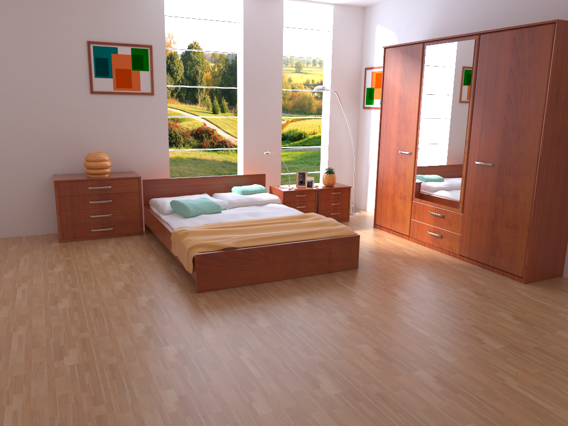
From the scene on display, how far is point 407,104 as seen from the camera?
4992 mm

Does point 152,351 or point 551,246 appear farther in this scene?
point 551,246

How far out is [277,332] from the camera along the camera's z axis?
3.01 m

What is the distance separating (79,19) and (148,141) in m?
1.36

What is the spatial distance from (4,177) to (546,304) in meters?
4.94

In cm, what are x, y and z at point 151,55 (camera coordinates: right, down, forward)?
(-141, -168, 523)

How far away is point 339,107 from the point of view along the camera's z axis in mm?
6390

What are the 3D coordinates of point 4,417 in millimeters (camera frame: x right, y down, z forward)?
(-1230, 899, 2162)

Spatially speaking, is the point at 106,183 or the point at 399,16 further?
the point at 399,16

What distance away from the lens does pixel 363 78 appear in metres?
6.41

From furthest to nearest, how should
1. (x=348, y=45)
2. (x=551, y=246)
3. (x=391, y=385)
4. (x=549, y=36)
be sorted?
(x=348, y=45) > (x=551, y=246) > (x=549, y=36) > (x=391, y=385)

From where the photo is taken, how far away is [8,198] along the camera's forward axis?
4917mm

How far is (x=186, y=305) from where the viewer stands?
11.1ft

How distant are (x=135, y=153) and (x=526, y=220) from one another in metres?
3.90

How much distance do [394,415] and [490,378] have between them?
655mm

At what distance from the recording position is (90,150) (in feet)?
17.0

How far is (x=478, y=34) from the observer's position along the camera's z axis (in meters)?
4.15

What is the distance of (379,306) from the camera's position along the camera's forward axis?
11.3 feet

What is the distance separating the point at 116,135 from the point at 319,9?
13.8 feet

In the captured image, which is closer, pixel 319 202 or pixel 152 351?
pixel 152 351

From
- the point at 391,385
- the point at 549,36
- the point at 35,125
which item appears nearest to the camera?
the point at 391,385

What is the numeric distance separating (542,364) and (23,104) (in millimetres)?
4879

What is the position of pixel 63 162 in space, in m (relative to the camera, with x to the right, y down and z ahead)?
(-2.27, -0.52, 5.08)
